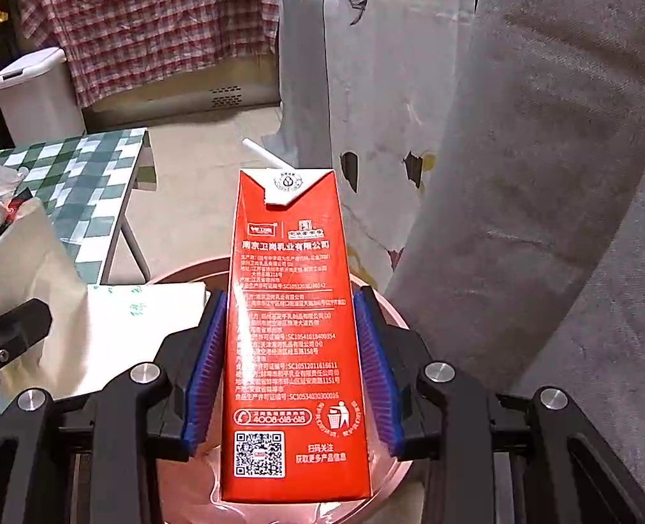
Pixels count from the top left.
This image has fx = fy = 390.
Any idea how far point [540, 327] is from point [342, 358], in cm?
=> About 17.9 cm
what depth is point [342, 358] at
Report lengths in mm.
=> About 108 mm
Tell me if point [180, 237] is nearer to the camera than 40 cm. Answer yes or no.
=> No
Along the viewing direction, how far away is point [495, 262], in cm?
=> About 22.3 cm
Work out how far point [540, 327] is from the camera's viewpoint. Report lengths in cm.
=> About 22.5 cm
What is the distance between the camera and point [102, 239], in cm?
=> About 30.5 cm
